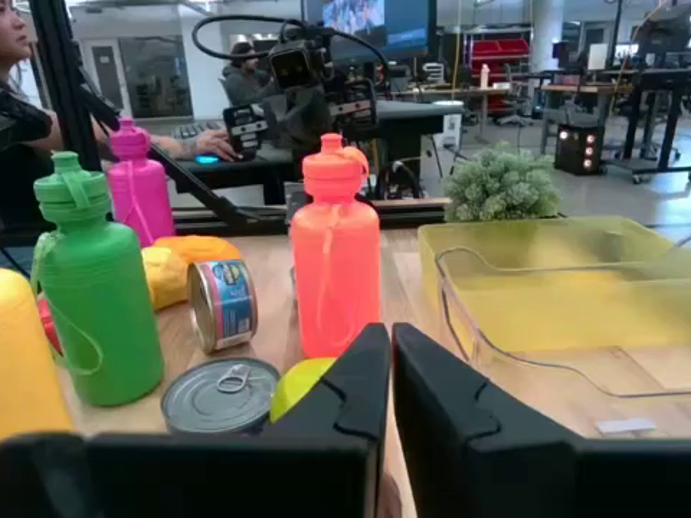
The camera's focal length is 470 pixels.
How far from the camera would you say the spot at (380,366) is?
3.2 inches.

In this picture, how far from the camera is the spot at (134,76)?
188.1 inches.

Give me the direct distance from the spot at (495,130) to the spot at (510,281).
213.3 inches.

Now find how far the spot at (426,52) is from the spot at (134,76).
184.0 inches.

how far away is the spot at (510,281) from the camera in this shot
15.6 inches.

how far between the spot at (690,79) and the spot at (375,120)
185.0 inches.

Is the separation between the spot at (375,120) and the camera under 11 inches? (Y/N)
N.

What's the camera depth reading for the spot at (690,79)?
156.7 inches.

